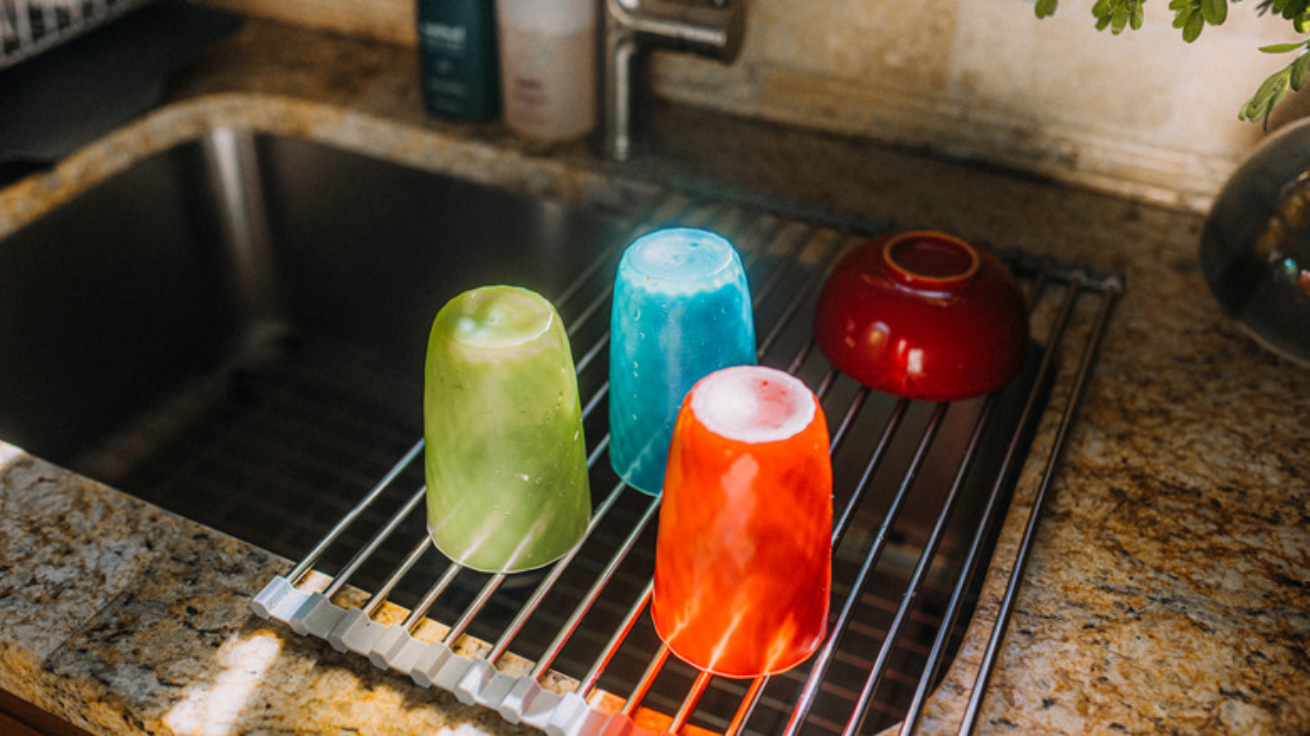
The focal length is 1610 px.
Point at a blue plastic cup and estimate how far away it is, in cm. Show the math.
Pixel: (670, 341)
Edge pixels: (627, 483), (704, 231)
Span in pixels = √((704 - 627)² + (483 - 231)²) = 264 px
Actual span ≈ 12.6 cm
Depth = focal length · actual span / span in pixels = 1610 · 12.6 / 264 = 76.8 cm
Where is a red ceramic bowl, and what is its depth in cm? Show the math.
Pixel: (922, 318)
Edge pixels: (818, 301), (1027, 333)
Span in pixels = √((1027 - 818)² + (333 - 301)²) = 211 px
Actual span ≈ 11.0 cm
Depth = focal length · actual span / span in pixels = 1610 · 11.0 / 211 = 83.9 cm
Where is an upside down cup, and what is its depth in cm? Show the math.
Pixel: (746, 525)
Edge pixels: (736, 676), (756, 367)
Span in pixels = √((756 - 736)² + (676 - 367)²) = 310 px
Actual span ≈ 13.2 cm
Depth = focal length · actual span / span in pixels = 1610 · 13.2 / 310 = 68.6 cm
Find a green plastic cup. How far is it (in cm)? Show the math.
Pixel: (504, 434)
Edge pixels: (494, 286), (511, 572)
Span in pixels = √((511 - 494)² + (572 - 286)²) = 287 px
Actual span ≈ 13.0 cm
Depth = focal length · actual span / span in pixels = 1610 · 13.0 / 287 = 72.9 cm
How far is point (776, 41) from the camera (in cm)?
111.9
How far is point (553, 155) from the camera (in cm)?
109.9
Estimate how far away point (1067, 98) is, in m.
1.048
